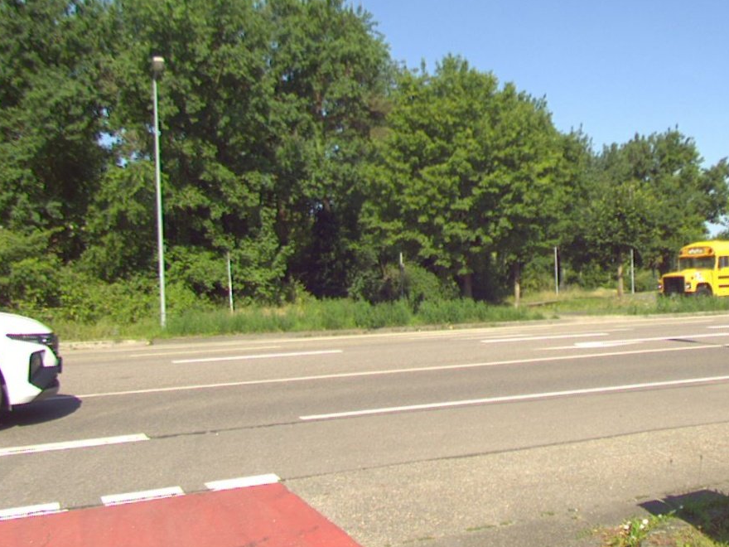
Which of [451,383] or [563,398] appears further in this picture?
[451,383]

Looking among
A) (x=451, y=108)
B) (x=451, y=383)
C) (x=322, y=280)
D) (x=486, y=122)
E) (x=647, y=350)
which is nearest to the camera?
(x=451, y=383)

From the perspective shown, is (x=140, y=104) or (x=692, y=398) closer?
(x=692, y=398)

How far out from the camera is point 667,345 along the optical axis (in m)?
13.6

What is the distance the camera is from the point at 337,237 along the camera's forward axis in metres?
41.7

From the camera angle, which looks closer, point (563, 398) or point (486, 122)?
point (563, 398)

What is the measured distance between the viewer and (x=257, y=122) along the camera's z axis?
32.8 m

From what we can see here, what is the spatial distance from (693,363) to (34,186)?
2910 centimetres

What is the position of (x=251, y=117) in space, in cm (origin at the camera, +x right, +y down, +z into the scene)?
(-440, -597, 3296)

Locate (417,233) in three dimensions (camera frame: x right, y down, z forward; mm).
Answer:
(1920, -1394, 29480)

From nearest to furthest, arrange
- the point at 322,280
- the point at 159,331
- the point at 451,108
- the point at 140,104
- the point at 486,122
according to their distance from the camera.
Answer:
1. the point at 159,331
2. the point at 486,122
3. the point at 451,108
4. the point at 140,104
5. the point at 322,280

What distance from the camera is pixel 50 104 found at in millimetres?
29665

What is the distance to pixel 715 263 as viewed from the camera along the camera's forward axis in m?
35.9

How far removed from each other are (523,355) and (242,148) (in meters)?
25.2

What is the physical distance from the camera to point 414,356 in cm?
1276

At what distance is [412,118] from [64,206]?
13.9 metres

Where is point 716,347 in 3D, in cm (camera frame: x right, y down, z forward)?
(567, 117, 1293)

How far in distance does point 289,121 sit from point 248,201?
4.13m

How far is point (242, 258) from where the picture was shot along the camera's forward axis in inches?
1327

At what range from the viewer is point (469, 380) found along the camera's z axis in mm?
9776

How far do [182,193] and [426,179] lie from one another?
974 cm

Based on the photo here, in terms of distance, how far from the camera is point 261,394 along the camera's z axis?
352 inches

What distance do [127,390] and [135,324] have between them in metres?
18.6
